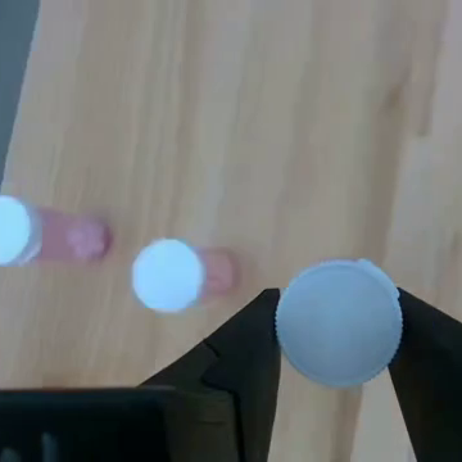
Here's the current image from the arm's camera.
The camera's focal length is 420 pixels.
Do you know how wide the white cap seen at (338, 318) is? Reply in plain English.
About 2.6 cm, judging by the image.
